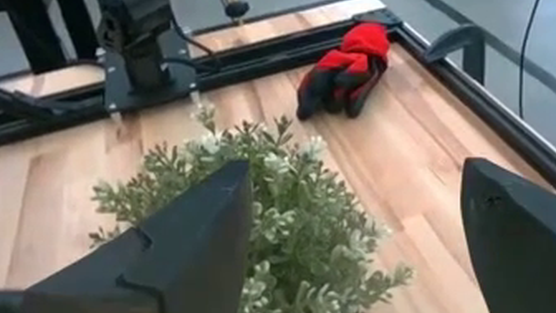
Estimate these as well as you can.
[INFO] the glove width (inches): 3.0
[INFO] nearest pick (the glove, the plant): plant
